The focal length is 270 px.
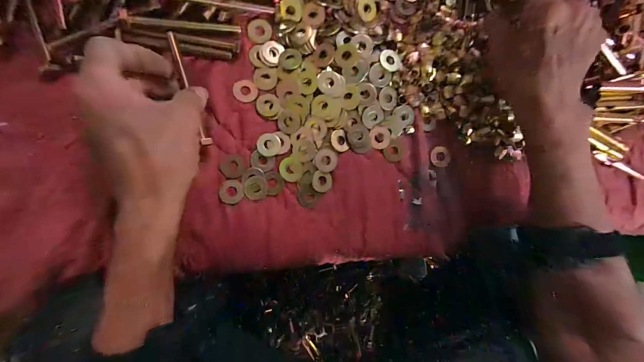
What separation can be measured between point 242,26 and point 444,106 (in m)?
0.240

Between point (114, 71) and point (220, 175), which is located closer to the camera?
point (114, 71)

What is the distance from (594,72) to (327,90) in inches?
13.54

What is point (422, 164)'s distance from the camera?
0.311 m

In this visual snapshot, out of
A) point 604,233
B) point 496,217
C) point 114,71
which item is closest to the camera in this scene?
point 114,71

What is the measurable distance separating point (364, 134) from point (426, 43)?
119 millimetres

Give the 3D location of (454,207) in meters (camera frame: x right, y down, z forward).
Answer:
(0.170, 0.034, 0.347)

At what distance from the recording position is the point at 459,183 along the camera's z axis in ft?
1.113

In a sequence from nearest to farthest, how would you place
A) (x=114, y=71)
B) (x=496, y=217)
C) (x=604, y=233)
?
(x=114, y=71) → (x=604, y=233) → (x=496, y=217)

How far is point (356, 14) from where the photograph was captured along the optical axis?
0.293 metres

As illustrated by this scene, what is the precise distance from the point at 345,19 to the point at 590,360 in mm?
411

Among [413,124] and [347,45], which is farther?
[413,124]

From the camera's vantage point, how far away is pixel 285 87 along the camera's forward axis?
28.7 cm

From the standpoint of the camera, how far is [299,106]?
11.19 inches

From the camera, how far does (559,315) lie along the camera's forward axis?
0.902 feet

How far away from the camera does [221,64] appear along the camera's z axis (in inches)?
10.89

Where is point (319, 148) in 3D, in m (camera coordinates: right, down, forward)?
(-0.002, -0.035, 0.290)

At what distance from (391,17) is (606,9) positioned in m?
0.274

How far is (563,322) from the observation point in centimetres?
27.3

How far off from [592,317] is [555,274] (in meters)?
0.042

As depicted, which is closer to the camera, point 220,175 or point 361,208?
point 220,175

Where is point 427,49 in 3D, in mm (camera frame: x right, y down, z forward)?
(114, -141, 291)

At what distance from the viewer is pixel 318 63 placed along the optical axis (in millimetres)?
288
